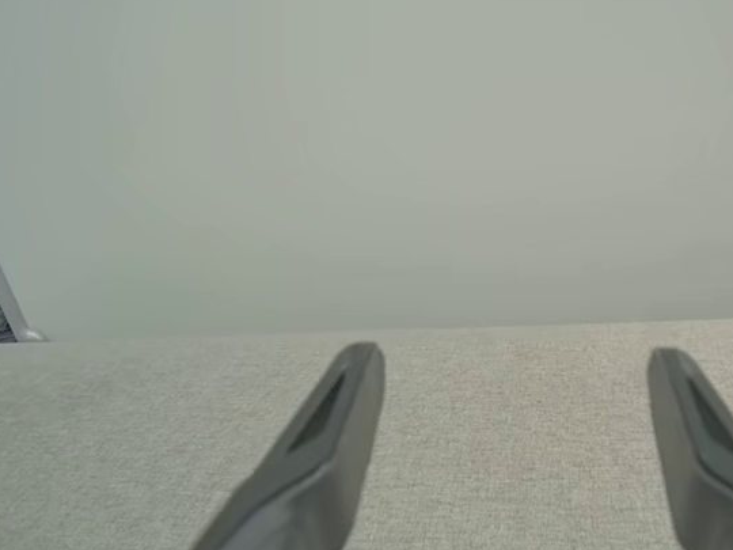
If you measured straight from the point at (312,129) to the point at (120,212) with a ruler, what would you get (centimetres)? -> About 26.1 centimetres.
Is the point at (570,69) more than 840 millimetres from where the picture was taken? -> Nope.
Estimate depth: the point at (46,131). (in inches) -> About 31.2 inches.
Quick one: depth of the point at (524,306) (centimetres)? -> About 71.1 centimetres.
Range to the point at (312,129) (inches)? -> About 27.5 inches.
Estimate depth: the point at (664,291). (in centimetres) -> About 65.7 centimetres.
